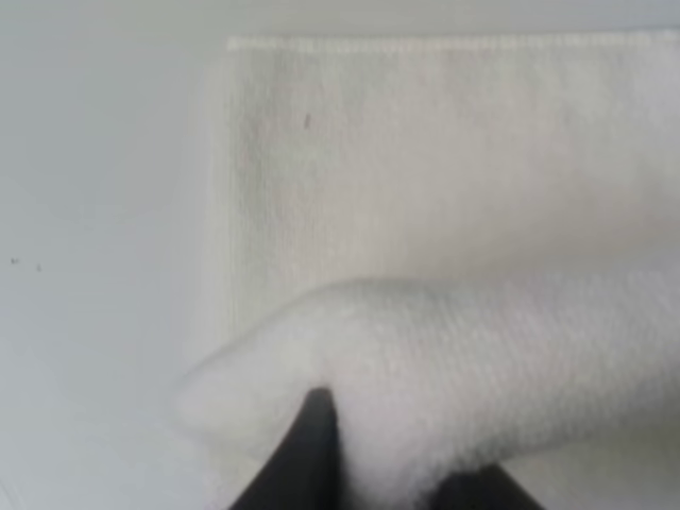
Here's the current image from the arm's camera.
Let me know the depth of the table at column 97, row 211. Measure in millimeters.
about 235 millimeters
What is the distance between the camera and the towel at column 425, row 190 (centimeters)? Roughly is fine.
about 24 centimeters
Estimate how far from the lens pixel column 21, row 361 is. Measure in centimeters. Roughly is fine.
about 22 centimeters
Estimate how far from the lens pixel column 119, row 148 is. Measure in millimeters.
about 240 millimeters
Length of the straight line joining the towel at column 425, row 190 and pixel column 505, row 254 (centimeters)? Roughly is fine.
about 4 centimeters
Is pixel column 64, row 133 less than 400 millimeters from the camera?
yes
